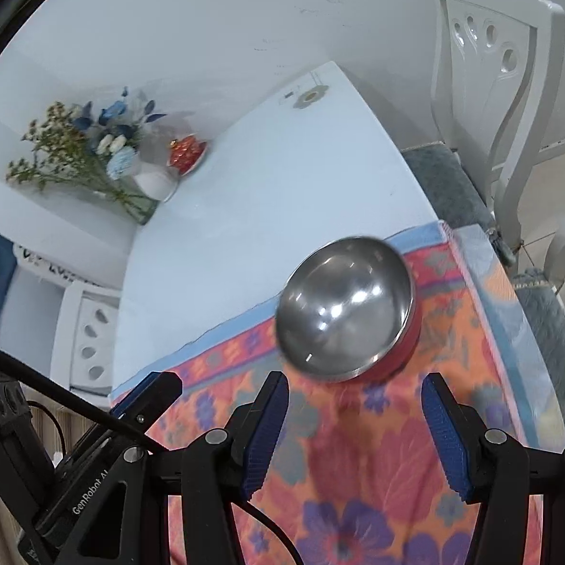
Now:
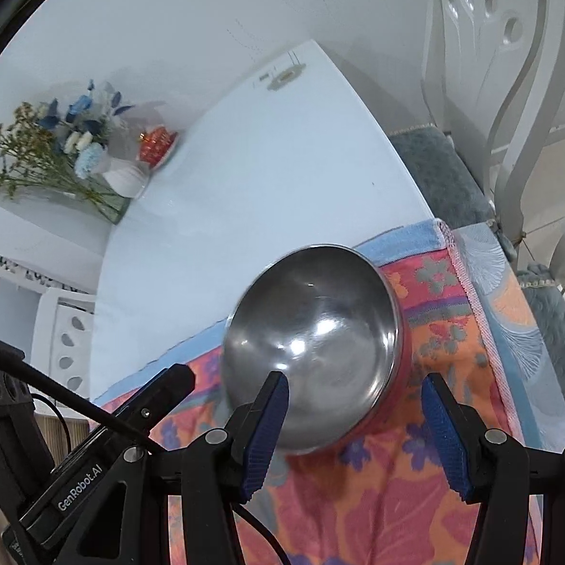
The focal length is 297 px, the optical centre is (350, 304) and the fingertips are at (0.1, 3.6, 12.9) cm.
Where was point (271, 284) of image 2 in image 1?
[313, 267]
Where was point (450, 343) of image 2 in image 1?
[450, 310]
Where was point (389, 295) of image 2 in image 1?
[409, 274]
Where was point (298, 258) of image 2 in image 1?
[336, 245]
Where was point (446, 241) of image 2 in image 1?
[447, 237]
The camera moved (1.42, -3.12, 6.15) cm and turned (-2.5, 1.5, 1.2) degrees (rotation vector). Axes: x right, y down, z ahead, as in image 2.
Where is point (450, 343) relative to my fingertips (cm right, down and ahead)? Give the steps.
Same point in image 1: (450, 310)
Lens distortion: small
Corrected for the turn = (450, 310) rotated by (2.5, -1.5, -1.2) degrees = (441, 295)
Shift in y = 295 - 343 = -48 px
Pixels from centre = 295 - 304 = -9 px
Depth = (focal length × move down - pixels from centre × move ahead) / shift = (297 × (-3.12) - (-9) × 6.15) / (-48) = (-926.64 - (-55.35)) / (-48) = -871.29 / (-48) = 18.2 cm
Right of the camera ≈ 6.4 cm
Down from the camera ≈ 2.5 cm
Offset = (right, down, depth) - fingertips = (6.4, 2.5, 18.2) - (0.1, 3.6, 12.9) = (6.3, -1.1, 5.3) cm
Would closing now pinch that exact spot? no
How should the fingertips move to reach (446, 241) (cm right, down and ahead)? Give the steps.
Same point in image 1: (447, 237)
Lens distortion: too large to triangulate
Estimated depth ≈ 19.2 cm
Right of the camera ≈ 6.6 cm
Down from the camera ≈ -4.3 cm
Offset = (right, down, depth) - fingertips = (6.6, -4.3, 19.2) - (0.1, 3.6, 12.9) = (6.5, -7.9, 6.3) cm
Would closing now pinch that exact spot? no
